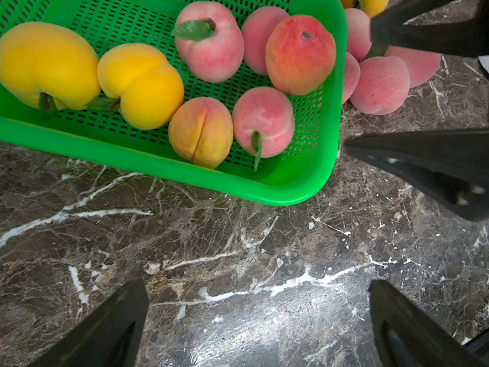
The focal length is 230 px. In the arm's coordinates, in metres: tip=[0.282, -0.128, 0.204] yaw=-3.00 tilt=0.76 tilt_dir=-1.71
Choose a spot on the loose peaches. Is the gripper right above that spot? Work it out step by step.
Loose peaches: pixel (380, 86)
Going straight down, the gripper lands at: (216, 246)
Offset right in the image: about 0.206 m
Offset up in the image: about 0.191 m
Image right, in the arm's axes = (cos(yaw), sin(yaw)) = (cos(-3.00), sin(-3.00)) = (-0.990, -0.141)
Image up, in the arm's axes = (-sin(yaw), cos(yaw)) = (0.141, -0.990)
Move = offset right * image right + offset up * image up = 0.206 * (-0.990, -0.141) + 0.191 * (0.141, -0.990) = (-0.177, -0.218) m
Goal = tip + move = (0.282, -0.128) + (-0.177, -0.218) = (0.105, -0.346) m
Length of the move = sqrt((-0.177)^2 + (-0.218)^2) = 0.281 m
Lined up (within 0.02 m)? 0.281 >= 0.02, so no
